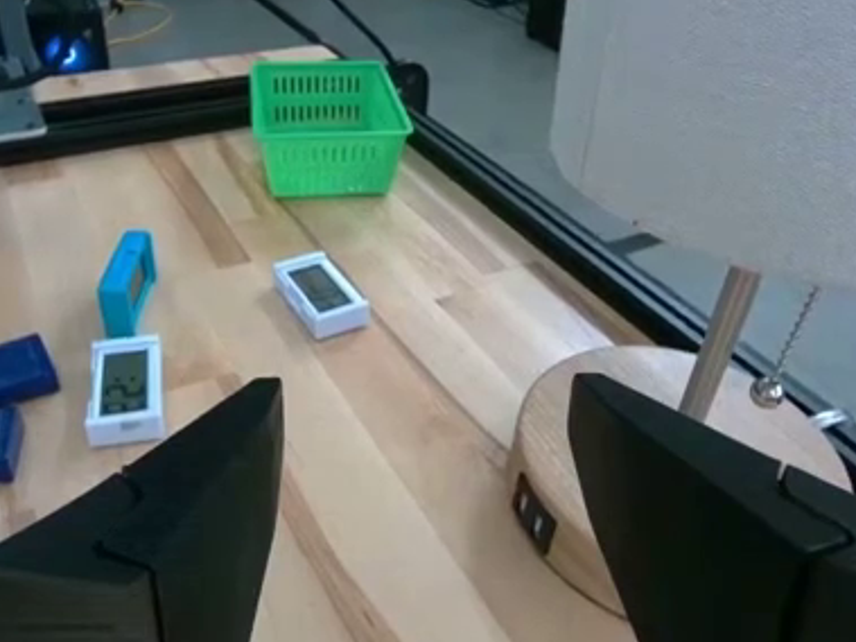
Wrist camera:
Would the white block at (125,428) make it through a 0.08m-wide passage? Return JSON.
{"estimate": true}

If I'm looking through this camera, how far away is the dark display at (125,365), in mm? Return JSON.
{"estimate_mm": 376}

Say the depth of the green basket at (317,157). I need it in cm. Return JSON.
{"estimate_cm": 53.1}

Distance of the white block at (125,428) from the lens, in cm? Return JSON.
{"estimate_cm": 34.6}

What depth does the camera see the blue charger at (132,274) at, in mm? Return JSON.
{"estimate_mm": 413}

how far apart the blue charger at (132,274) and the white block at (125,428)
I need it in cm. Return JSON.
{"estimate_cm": 10.2}

